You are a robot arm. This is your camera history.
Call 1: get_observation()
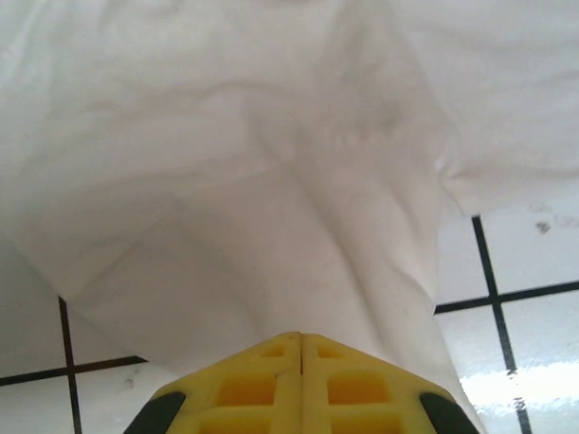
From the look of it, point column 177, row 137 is 182 mm from the camera.
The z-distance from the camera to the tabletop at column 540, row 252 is 156 mm.
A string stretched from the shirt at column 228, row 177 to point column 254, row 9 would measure 84 mm.
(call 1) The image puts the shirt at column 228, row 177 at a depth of 177 mm.
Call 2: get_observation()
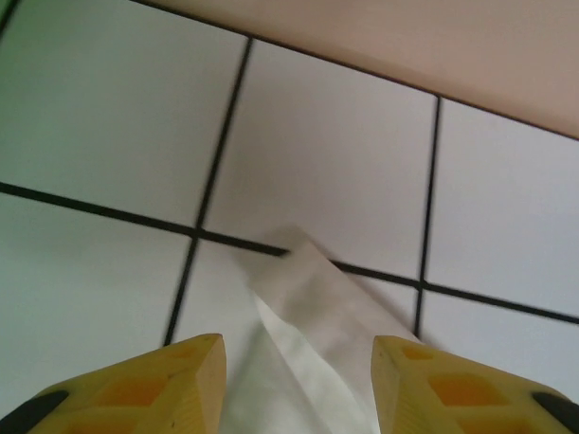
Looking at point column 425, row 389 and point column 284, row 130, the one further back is point column 284, row 130.
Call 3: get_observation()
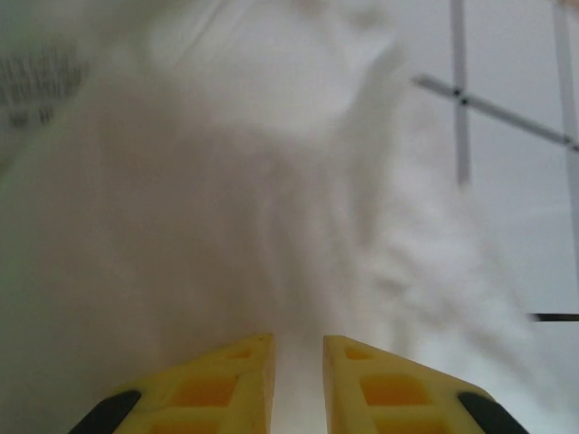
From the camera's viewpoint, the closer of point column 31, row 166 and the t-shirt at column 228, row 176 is point column 31, row 166.
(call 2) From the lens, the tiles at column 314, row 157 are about 169 mm away.
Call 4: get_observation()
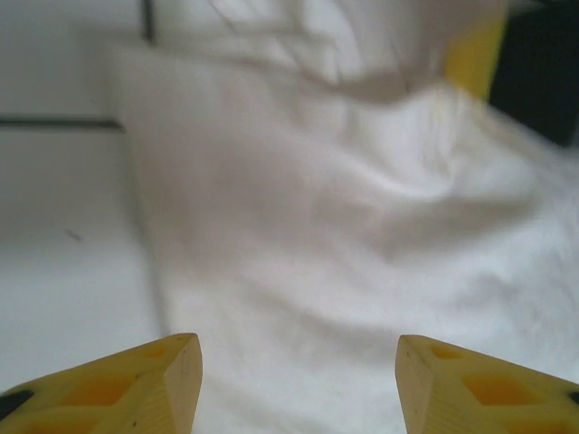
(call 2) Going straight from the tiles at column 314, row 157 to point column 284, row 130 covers 18 mm.
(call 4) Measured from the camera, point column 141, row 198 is 154 mm away.
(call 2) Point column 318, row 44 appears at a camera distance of 177 mm.
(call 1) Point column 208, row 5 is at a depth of 185 mm.
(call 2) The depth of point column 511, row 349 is 166 mm.
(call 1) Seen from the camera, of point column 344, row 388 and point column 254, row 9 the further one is point column 254, row 9.
